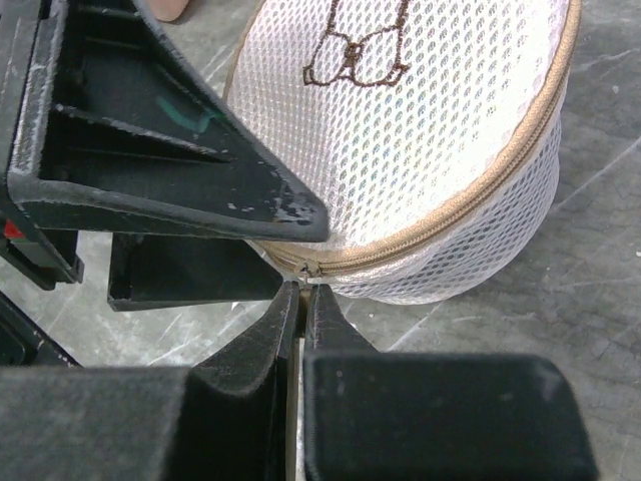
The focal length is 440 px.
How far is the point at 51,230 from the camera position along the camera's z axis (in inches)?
5.13

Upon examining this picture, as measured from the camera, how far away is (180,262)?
20.0cm

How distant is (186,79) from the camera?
0.434 feet

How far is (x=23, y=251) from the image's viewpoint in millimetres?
134

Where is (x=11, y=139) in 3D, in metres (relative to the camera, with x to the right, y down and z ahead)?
(-0.074, -0.024, 0.103)

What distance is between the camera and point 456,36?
0.446ft

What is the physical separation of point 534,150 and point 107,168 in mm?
120

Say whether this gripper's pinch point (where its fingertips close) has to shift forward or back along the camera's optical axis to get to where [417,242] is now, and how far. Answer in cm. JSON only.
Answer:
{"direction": "back", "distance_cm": 1.9}

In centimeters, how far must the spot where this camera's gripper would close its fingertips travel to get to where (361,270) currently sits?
2.2

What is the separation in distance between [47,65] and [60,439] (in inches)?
4.48

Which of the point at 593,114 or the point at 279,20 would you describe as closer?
the point at 279,20

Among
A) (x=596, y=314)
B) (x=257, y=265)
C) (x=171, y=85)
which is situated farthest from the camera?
(x=596, y=314)

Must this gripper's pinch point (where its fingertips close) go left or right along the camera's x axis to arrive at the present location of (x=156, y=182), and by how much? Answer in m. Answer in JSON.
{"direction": "left", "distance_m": 0.043}

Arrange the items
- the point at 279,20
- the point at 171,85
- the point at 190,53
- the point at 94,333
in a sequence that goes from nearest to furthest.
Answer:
the point at 171,85
the point at 279,20
the point at 94,333
the point at 190,53

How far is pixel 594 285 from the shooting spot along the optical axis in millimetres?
242

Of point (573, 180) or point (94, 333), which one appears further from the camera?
point (94, 333)

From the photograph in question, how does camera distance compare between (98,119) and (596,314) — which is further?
(596,314)

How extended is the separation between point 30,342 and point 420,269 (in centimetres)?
36.2

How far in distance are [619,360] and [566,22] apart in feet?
0.623

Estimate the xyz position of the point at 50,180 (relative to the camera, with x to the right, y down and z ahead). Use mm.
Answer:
(-65, -14, 105)

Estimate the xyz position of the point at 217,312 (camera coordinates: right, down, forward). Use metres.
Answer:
(-0.074, 0.052, 0.316)

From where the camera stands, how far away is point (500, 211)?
0.140m

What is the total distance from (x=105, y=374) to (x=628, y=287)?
27.6cm

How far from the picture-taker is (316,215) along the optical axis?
0.136 m

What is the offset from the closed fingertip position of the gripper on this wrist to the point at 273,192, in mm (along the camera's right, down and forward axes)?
(-11, -33, -15)

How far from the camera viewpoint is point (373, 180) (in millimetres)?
142

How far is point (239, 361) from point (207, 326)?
0.813 feet
